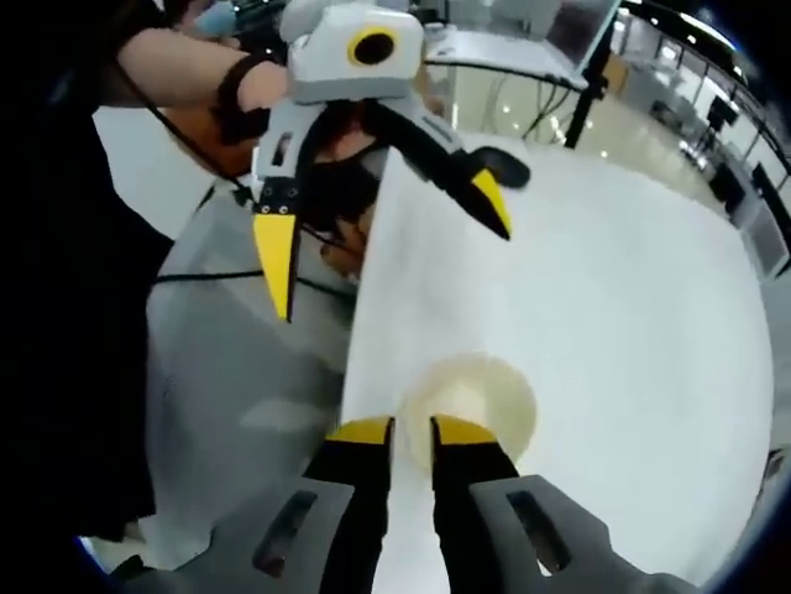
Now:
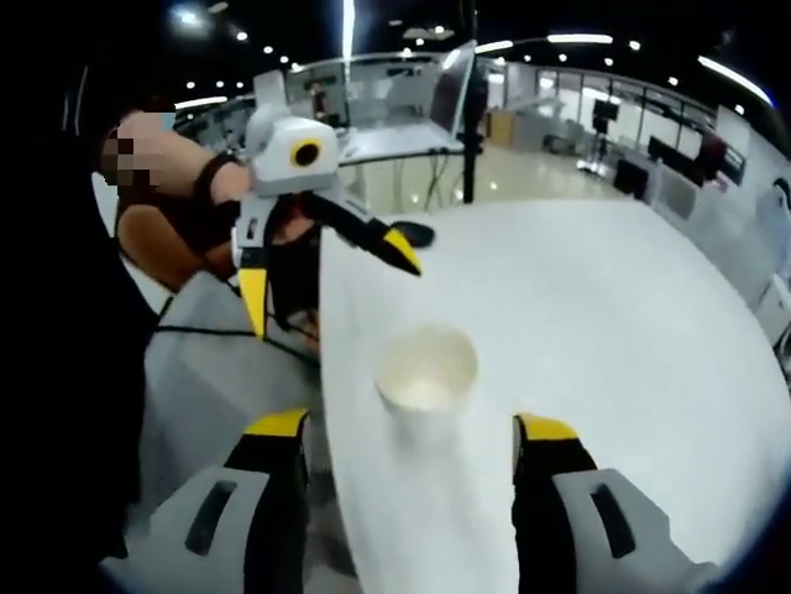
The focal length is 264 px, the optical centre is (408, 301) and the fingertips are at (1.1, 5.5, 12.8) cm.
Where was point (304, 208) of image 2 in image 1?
[365, 121]
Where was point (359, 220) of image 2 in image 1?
[440, 149]
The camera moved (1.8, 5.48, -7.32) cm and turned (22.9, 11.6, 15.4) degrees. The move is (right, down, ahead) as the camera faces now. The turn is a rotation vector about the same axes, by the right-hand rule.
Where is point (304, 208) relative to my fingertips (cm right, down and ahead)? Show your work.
Same point in image 1: (365, 121)
Lens distortion: too large to triangulate
Estimated depth ≈ 22.8 cm
Right of the camera ≈ -10.0 cm
Down from the camera ≈ -8.9 cm
Offset = (right, down, depth) - fingertips = (-10.0, -8.9, 22.8) - (1.1, 5.5, 12.8) = (-11.1, -14.4, 10.0) cm
Is that point where the fingertips would close? no
